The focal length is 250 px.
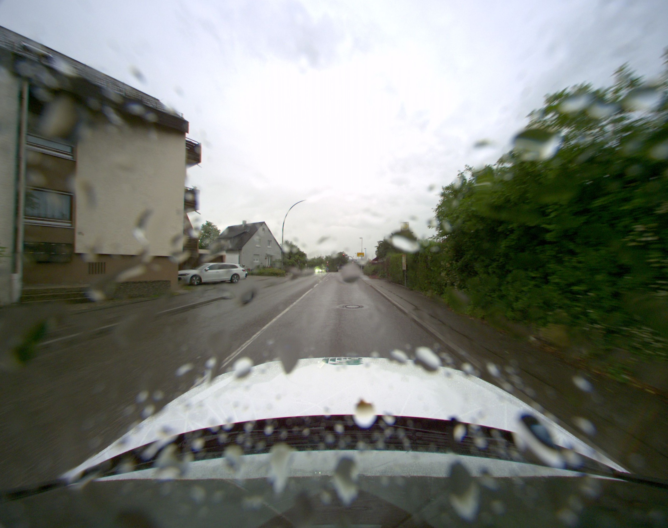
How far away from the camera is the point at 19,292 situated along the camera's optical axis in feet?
25.9

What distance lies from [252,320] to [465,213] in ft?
19.1

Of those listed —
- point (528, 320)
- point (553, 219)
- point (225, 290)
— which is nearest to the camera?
point (553, 219)

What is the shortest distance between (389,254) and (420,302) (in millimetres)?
11132

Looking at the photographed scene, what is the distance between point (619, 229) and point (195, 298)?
1284 cm

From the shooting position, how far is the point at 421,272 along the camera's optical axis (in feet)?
36.0

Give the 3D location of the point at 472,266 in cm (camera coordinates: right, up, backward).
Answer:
(362, -11, -677)

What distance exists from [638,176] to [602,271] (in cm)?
122

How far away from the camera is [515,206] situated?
185 inches

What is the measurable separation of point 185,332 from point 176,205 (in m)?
9.79

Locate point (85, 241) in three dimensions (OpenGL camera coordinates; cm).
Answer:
(-1037, 85, -1023)

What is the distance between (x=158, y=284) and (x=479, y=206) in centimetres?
1230

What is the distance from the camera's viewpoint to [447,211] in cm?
550

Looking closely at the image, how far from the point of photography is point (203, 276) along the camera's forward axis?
16539 millimetres

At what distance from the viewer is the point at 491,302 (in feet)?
18.7

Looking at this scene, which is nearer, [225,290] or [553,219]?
[553,219]

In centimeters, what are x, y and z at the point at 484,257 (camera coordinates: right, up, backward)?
(345, 12, -593)

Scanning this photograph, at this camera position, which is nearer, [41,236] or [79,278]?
[41,236]

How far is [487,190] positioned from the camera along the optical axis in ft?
17.4

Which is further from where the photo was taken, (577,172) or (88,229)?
(88,229)

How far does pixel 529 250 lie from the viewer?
15.9ft

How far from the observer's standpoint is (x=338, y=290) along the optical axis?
588 inches

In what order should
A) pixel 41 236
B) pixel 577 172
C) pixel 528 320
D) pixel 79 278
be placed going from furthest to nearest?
pixel 79 278, pixel 41 236, pixel 528 320, pixel 577 172
